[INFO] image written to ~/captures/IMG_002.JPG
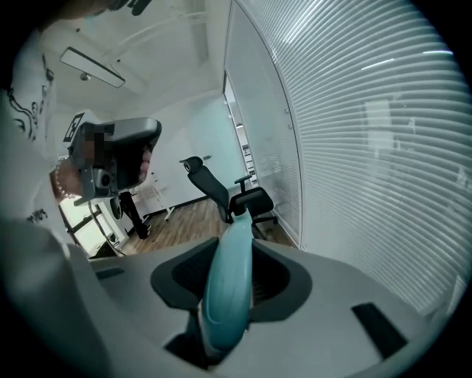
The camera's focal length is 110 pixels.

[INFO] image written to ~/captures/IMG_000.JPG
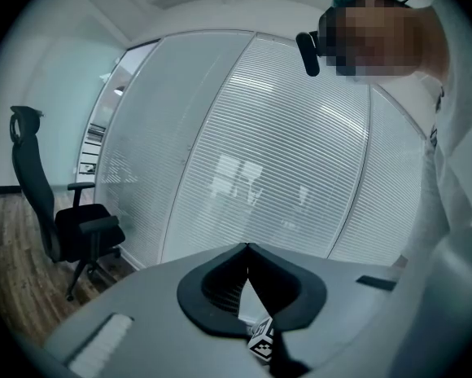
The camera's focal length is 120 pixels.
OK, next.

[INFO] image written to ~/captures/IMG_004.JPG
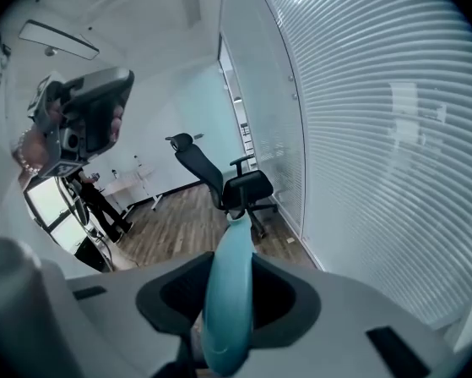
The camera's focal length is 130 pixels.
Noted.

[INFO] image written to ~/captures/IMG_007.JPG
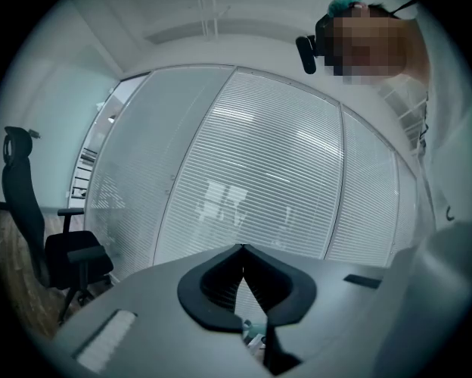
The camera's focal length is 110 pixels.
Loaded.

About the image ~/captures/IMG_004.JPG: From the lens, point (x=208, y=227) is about 1.5 metres away.
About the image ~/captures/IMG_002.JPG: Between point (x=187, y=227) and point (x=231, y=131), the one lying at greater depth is point (x=231, y=131).
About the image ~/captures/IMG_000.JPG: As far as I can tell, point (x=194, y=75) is 0.7 metres from the camera.
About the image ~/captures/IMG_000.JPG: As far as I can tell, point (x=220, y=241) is 0.8 metres from the camera.
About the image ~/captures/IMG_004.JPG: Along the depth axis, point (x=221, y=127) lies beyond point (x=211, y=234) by 1.0 metres.
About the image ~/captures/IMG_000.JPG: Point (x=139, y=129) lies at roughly 0.8 metres from the camera.
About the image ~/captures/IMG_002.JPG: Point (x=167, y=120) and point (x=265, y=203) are 2.8 metres apart.
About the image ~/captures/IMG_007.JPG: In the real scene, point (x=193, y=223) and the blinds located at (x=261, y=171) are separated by 0.5 metres, point to point.
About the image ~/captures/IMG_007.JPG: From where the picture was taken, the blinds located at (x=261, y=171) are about 0.7 metres away.
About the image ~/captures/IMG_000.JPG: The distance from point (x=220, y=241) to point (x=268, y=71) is 1.2 metres.
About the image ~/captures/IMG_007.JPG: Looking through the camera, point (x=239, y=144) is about 0.7 metres away.
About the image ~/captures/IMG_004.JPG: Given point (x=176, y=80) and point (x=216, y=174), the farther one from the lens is point (x=176, y=80).
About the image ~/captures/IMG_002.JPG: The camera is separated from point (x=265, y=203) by 1.1 metres.
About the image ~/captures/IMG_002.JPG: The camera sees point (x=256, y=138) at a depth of 1.3 metres.
